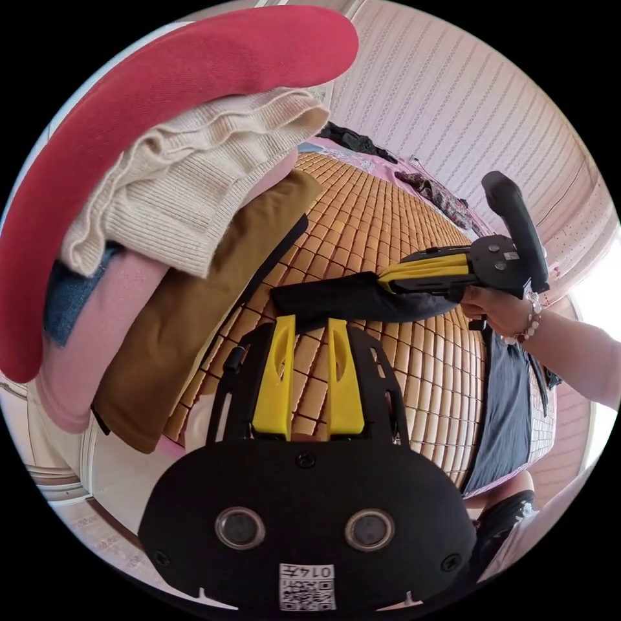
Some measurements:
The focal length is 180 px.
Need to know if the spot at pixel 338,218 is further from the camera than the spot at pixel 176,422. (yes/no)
yes
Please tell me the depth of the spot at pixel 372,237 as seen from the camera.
That's 30.9 centimetres.
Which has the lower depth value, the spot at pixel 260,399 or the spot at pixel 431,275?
The spot at pixel 260,399, it seems.
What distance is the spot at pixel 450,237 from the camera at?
Maybe 48.7 centimetres.
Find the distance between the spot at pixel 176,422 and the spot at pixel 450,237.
roughly 79.0 centimetres
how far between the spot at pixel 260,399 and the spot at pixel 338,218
It comes to 33.0 centimetres.
